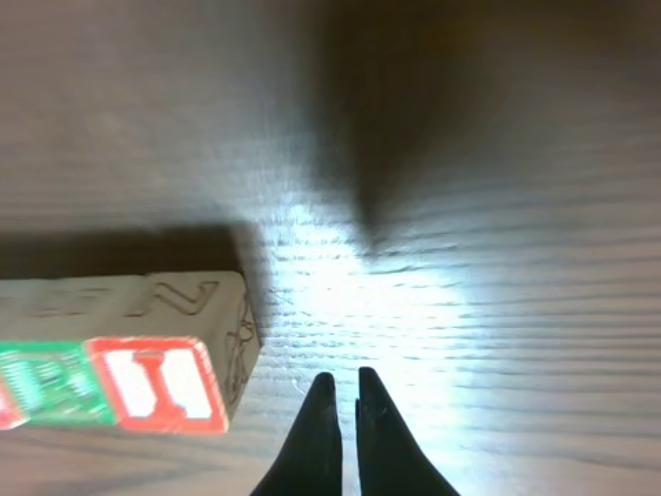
Prompt: whats closer to the camera the spot at pixel (409, 87) or the spot at pixel (562, 383)
Use a full sentence.
Response: Of the spot at pixel (562, 383) and the spot at pixel (409, 87), the one nearer the lens is the spot at pixel (409, 87).

Prompt: How much is the distance from the spot at pixel (562, 383) to the spot at pixel (375, 143)? Use a full sentence.
Response: Taking depth into account, the spot at pixel (562, 383) and the spot at pixel (375, 143) are 8.8 cm apart.

Prompt: Distance from the spot at pixel (517, 166) to the spot at pixel (409, 87)? Use a full sentence.
Response: The distance from the spot at pixel (409, 87) to the spot at pixel (517, 166) is 3.0 cm.

Prompt: Along the viewing direction, how far away is the spot at pixel (320, 73)? Use a full sentence.
Response: The camera is separated from the spot at pixel (320, 73) by 9.9 cm.

